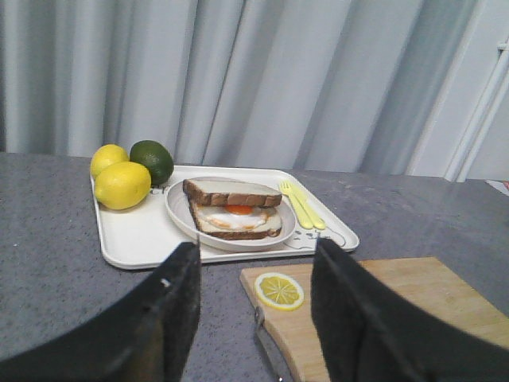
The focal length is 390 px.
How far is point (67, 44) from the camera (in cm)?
61.3
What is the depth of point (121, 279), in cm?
43.1
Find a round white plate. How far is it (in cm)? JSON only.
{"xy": [177, 204], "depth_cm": 60.5}
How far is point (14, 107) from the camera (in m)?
0.618
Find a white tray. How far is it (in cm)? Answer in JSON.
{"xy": [138, 236], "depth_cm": 50.6}
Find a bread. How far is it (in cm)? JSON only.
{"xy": [207, 192], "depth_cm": 53.6}
